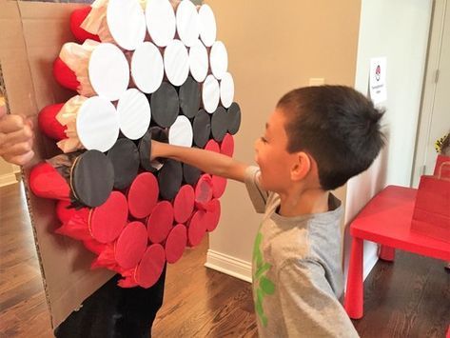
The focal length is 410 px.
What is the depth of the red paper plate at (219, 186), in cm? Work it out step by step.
Edges: (219, 176), (219, 198)
Real span: about 5.6 cm
Apparent span = 198 - 176 = 22 px
Depth = focal length * real span / apparent span = 410 * 5.6 / 22 = 104.4 cm
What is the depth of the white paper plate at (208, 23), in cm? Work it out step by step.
Edges: (206, 4), (208, 47)
Real span: about 9.8 cm
Apparent span = sqrt((208 - 206)^2 + (47 - 4)^2) = 43 px
Depth = focal length * real span / apparent span = 410 * 9.8 / 43 = 93.4 cm
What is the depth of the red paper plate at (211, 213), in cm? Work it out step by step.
Edges: (215, 198), (210, 232)
Real span: about 8.8 cm
Apparent span = sqrt((215 - 210)^2 + (232 - 198)^2) = 34 px
Depth = focal length * real span / apparent span = 410 * 8.8 / 34 = 106.1 cm
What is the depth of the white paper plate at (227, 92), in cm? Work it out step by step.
Edges: (226, 72), (227, 108)
Real span: about 9.1 cm
Apparent span = sqrt((227 - 226)^2 + (108 - 72)^2) = 36 px
Depth = focal length * real span / apparent span = 410 * 9.1 / 36 = 103.6 cm
